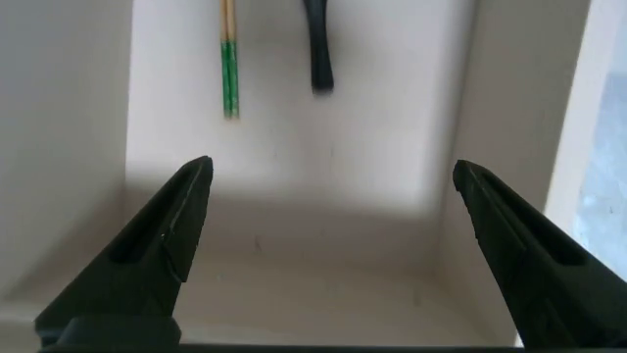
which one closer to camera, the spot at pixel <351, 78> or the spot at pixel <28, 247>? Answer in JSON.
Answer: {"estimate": "spot at pixel <28, 247>"}
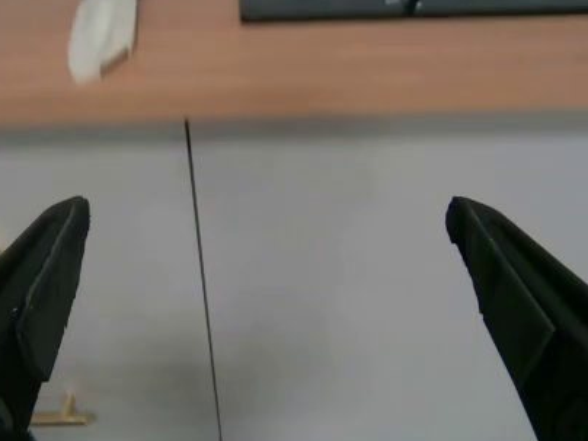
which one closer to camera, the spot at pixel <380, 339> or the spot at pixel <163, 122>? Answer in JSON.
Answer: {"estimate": "spot at pixel <163, 122>"}
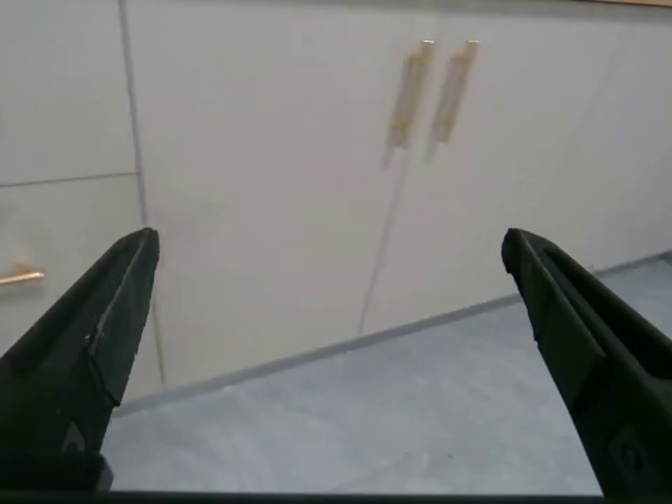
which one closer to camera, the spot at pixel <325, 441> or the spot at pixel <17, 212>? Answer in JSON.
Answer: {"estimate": "spot at pixel <17, 212>"}
